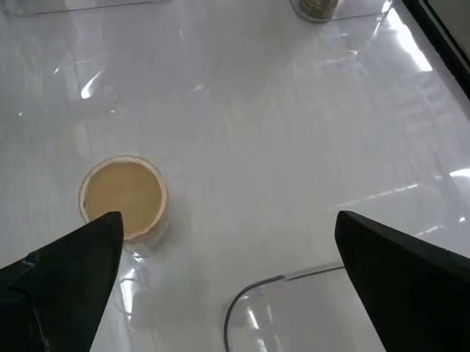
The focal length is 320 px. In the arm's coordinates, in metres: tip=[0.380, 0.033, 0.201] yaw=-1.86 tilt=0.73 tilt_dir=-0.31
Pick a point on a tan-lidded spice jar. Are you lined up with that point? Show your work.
Tan-lidded spice jar: at (123, 198)
Spot straight below the gripper: (212, 274)
Offset right in the picture ≈ -0.064 m
Offset up in the picture ≈ 0.040 m
Picture right, in the arm's axes = (cos(yaw), sin(yaw)) = (cos(-1.86), sin(-1.86)) = (-0.285, -0.958)
Picture up, in the arm's axes = (-sin(yaw), cos(yaw)) = (0.958, -0.285)
Move = offset right × picture right + offset up × picture up = -0.064 × (-0.285, -0.958) + 0.040 × (0.958, -0.285) = (0.057, 0.050) m
New position = tip + move = (0.380, 0.033) + (0.057, 0.050) = (0.437, 0.083) m
Length of the move = √(0.057² + 0.050²) = 0.076 m
Lined up (within 0.02 m)? 0.076 ≥ 0.02, so no
